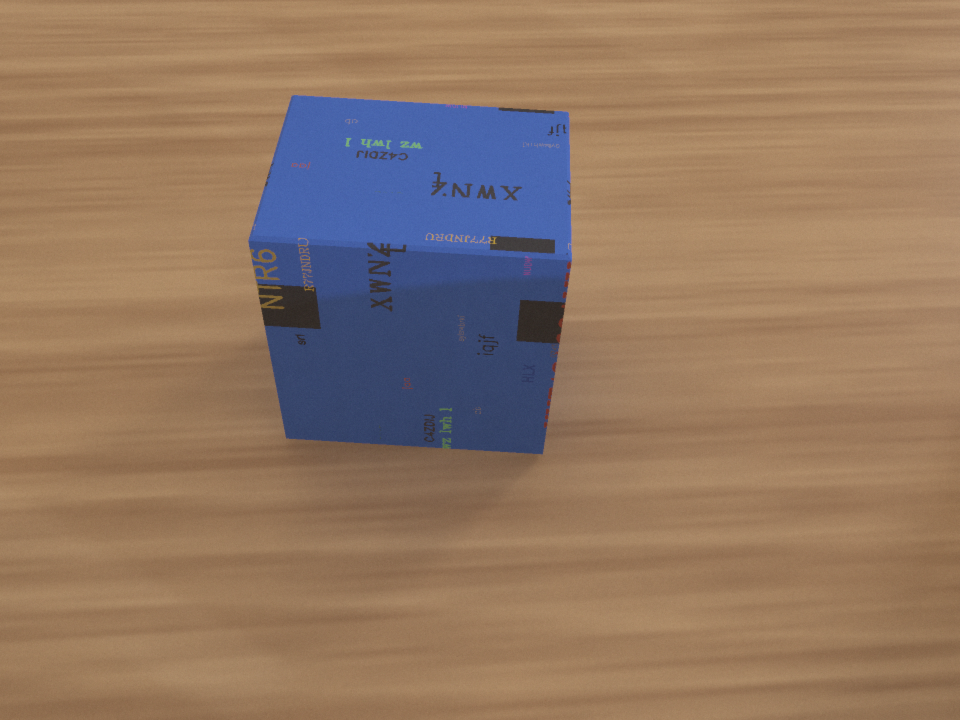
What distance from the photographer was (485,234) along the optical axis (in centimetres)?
19.2

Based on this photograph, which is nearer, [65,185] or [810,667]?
[810,667]

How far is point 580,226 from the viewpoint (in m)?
0.295

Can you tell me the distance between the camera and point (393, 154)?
0.682 ft

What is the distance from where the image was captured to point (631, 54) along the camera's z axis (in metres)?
0.358

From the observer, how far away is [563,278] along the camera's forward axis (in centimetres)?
19.3

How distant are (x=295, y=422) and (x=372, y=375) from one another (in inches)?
1.08

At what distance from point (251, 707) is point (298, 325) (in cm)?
7.8

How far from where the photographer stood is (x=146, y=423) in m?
0.242

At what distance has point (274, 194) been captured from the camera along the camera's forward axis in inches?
7.79

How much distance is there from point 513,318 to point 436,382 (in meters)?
0.028

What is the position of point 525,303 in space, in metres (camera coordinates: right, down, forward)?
(0.009, -0.012, 0.199)

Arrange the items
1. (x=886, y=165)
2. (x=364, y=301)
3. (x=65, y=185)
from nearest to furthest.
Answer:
(x=364, y=301) → (x=65, y=185) → (x=886, y=165)

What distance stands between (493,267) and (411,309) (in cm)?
2.1

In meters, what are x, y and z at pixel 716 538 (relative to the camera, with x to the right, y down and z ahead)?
(0.055, 0.041, 0.226)

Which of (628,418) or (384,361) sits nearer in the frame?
(384,361)

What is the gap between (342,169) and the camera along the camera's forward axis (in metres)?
0.204
